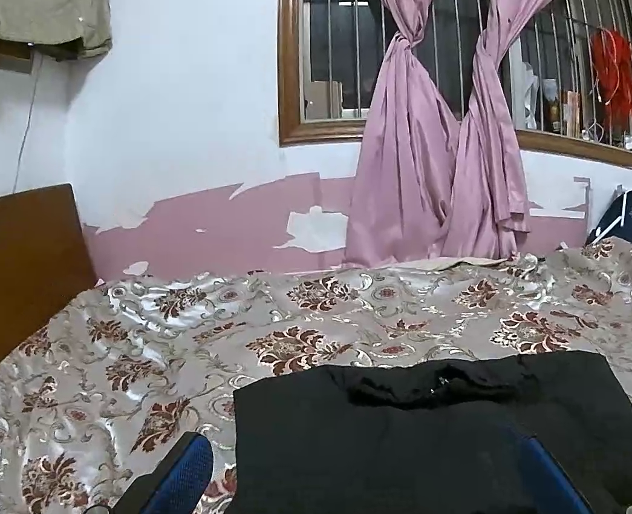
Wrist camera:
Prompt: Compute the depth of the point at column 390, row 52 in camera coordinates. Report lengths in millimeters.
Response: 1222 mm

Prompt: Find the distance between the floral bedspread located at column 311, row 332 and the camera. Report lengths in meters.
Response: 0.71 m

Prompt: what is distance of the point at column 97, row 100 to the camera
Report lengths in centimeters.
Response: 128 cm

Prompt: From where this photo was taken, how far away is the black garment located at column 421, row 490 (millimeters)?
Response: 286 mm

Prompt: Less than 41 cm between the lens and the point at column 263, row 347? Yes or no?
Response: no

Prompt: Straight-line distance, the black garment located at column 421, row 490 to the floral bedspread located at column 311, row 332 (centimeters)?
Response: 44 cm

